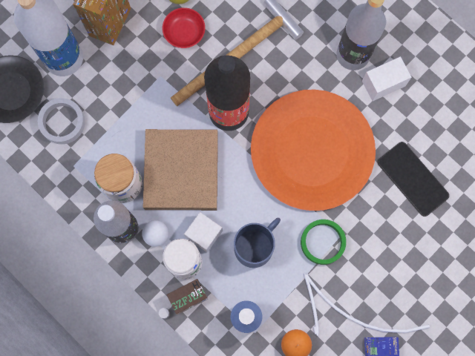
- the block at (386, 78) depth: 1.6 meters
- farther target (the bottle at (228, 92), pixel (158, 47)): pixel (158, 47)
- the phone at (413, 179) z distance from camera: 1.6 meters
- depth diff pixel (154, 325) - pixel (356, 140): 0.7 meters
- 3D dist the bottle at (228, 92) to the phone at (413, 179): 0.5 meters
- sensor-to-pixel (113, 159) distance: 1.5 meters
